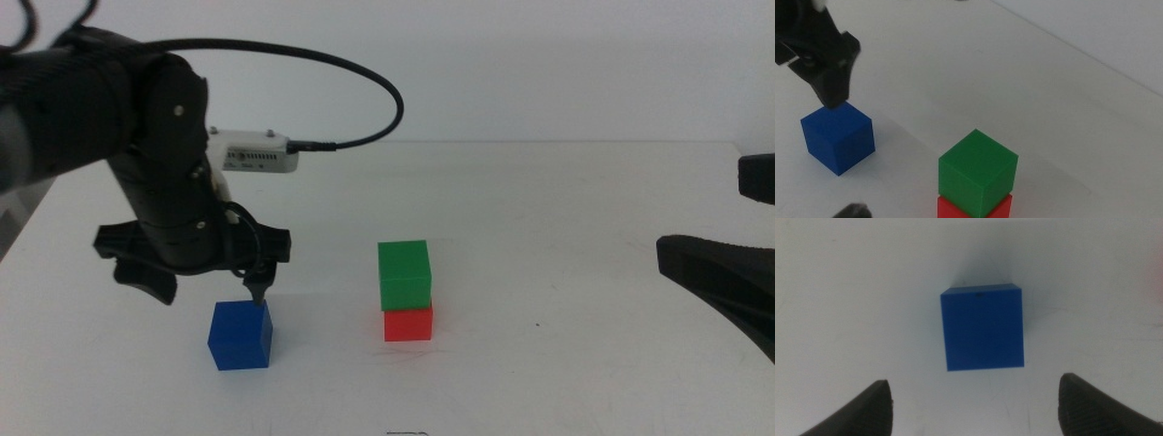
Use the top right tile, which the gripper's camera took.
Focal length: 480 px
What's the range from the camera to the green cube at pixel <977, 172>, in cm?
Depth: 40.5 centimeters.
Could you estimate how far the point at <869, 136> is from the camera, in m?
Its depth is about 0.535 meters.
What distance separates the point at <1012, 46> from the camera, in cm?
Approximately 70.9 centimeters.
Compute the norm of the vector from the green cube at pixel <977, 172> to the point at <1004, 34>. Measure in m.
0.366 meters
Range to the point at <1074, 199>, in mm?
About 525 millimeters.
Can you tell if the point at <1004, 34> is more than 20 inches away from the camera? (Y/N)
Y
